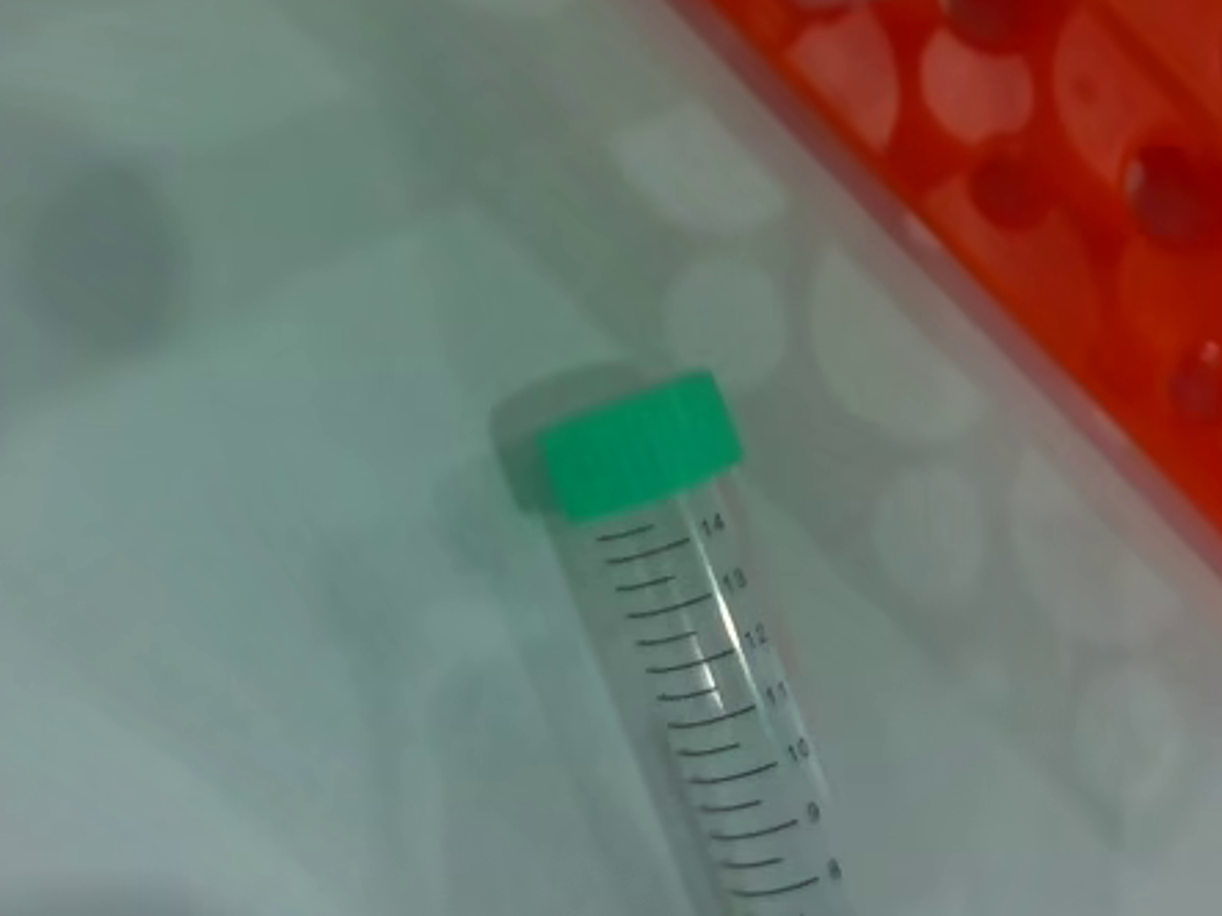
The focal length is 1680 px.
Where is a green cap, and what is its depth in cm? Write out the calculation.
Position in the image: (635, 451)
Endpoints: (553, 482), (729, 417)
Size in pixels = sqrt((729 - 553)^2 + (482 - 417)^2) = 188 px
True size: about 2.1 cm
Depth = focal length * true size / size in pixels = 1680 * 2.1 / 188 = 18.8 cm
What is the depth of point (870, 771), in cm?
20.2
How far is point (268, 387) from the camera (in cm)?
18.5
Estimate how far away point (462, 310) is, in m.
0.19
